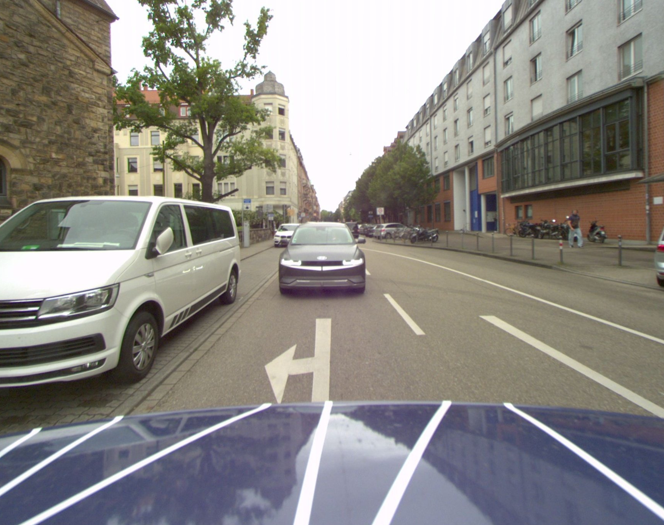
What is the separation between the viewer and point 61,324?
2.82 meters

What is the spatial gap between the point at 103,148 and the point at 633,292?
15.7 m

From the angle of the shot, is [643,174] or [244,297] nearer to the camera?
[244,297]

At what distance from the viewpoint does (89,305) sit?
295 centimetres

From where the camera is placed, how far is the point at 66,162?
10.4 meters

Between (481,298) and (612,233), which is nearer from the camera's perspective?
(481,298)

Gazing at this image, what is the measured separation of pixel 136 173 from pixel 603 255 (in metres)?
49.8

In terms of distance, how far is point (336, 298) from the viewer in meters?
7.99

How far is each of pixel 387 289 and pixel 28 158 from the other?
417 inches

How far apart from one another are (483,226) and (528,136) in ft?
38.5

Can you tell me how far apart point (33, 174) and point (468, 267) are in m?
14.4

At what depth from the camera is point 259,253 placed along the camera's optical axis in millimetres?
19155

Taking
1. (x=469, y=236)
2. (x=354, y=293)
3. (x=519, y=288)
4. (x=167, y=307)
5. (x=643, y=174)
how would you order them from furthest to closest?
(x=469, y=236) → (x=643, y=174) → (x=519, y=288) → (x=354, y=293) → (x=167, y=307)

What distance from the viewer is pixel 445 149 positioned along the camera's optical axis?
1615 inches

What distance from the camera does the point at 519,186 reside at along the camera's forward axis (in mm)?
24070

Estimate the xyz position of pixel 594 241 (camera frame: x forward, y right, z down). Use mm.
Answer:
(18194, 13643, -1149)

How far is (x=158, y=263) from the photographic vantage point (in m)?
3.68

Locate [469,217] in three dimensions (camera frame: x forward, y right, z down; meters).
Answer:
(35.91, 14.23, -4.67)

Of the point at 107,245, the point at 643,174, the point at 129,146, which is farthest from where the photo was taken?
the point at 129,146

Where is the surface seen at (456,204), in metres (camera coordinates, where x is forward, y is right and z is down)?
(39.27, 14.19, -6.59)

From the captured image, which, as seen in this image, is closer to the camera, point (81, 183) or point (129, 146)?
point (81, 183)

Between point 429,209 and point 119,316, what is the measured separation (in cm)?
4954

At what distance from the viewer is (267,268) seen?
1306 cm
